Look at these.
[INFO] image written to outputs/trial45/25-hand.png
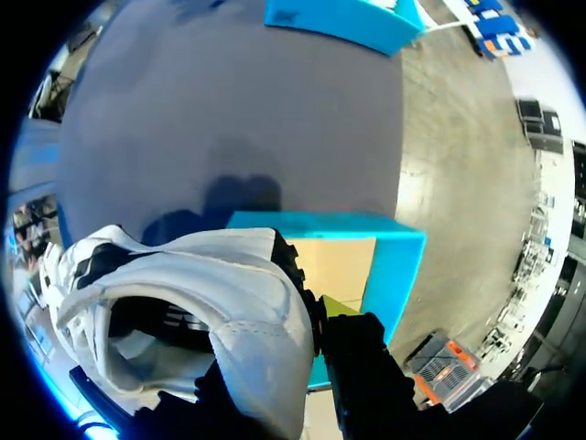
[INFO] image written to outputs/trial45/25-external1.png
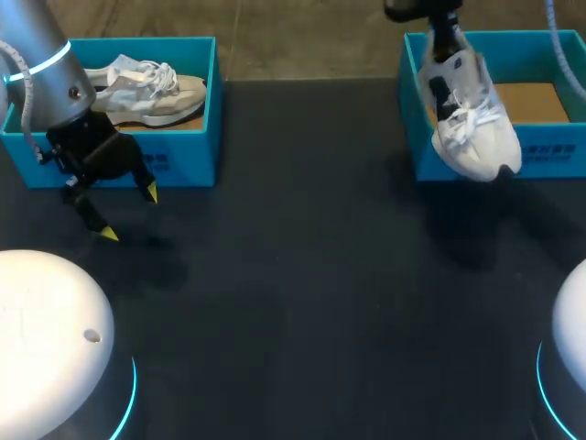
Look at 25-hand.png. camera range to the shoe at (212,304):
6.8 cm
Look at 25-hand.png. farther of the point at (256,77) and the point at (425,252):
the point at (425,252)
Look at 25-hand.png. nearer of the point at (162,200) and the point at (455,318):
the point at (162,200)
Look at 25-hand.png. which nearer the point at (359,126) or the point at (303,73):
the point at (303,73)
